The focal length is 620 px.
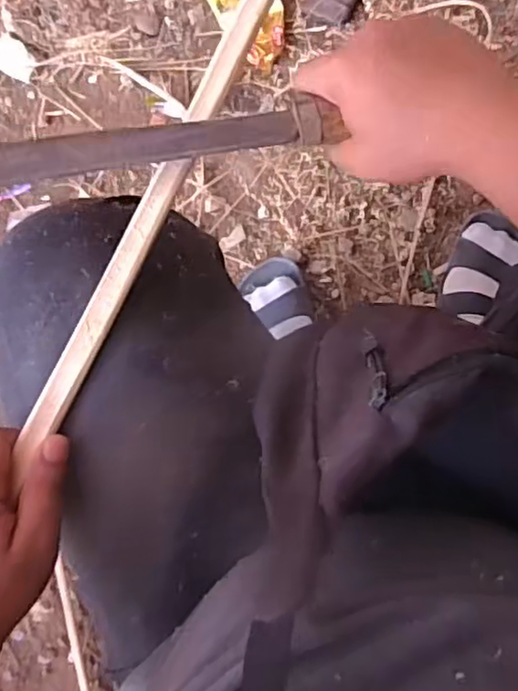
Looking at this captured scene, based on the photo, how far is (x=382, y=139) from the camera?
329mm

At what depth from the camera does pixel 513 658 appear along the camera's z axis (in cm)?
28.5

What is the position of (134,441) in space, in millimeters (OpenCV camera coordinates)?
(-74, 55, 406)

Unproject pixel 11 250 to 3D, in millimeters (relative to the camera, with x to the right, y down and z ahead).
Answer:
(-162, -68, 424)

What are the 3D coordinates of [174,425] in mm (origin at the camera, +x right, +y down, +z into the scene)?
(-51, 46, 411)

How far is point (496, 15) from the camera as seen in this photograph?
0.712 meters

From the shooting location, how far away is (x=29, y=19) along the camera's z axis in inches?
33.23

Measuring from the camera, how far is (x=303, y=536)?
0.890 feet

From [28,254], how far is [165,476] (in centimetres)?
16.9

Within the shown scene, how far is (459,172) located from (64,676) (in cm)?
83.3

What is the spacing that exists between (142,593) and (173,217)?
24.9 cm

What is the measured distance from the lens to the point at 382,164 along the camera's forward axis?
1.112 feet

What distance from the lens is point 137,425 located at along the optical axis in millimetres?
405

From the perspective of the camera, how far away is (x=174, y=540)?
416mm

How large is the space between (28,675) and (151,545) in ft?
1.935

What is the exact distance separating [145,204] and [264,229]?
0.425 metres

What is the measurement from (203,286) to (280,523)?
0.198 meters

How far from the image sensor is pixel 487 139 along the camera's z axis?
298 millimetres
